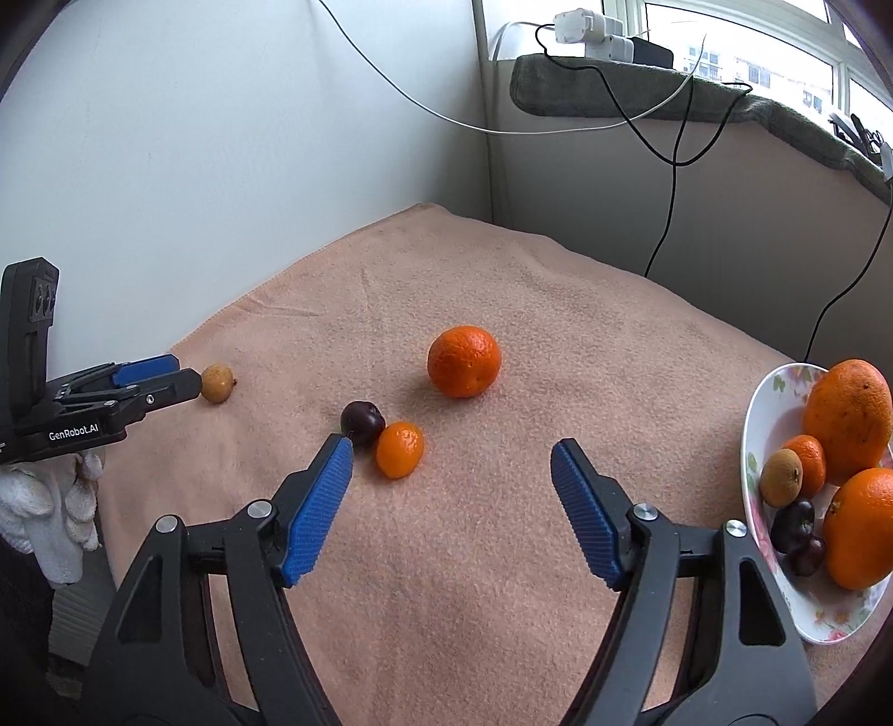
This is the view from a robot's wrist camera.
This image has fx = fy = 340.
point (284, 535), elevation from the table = 86 mm
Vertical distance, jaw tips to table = 38 mm
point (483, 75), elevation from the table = 162 mm
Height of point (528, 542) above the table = 0 mm
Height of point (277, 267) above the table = 16 mm
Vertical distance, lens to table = 155 mm
